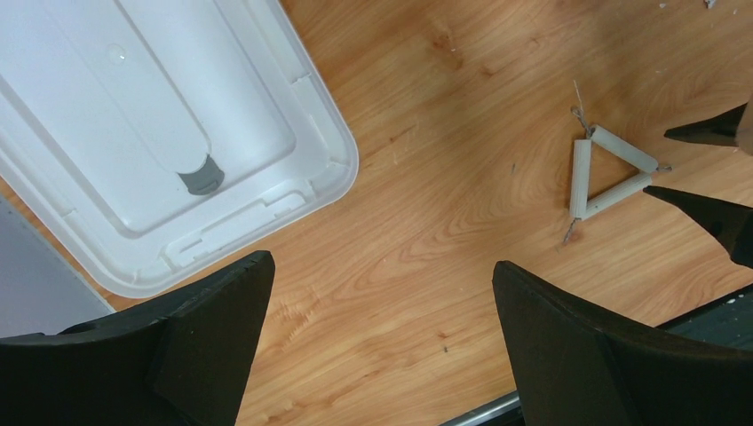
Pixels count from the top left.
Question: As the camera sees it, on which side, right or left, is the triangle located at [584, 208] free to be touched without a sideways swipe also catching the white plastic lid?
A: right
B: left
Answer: A

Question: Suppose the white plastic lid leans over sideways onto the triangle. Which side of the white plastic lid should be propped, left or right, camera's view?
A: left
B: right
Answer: B

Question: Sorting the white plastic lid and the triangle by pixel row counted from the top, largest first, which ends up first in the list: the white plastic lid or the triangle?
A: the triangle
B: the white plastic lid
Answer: A

